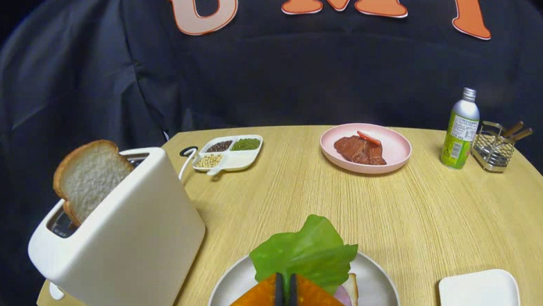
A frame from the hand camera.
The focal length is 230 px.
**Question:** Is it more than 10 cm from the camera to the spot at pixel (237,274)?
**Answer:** Yes

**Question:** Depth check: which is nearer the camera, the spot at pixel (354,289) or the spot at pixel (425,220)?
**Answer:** The spot at pixel (354,289)

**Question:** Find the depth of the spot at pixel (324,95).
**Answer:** 69 cm

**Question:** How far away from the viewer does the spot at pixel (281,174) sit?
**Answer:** 45 cm

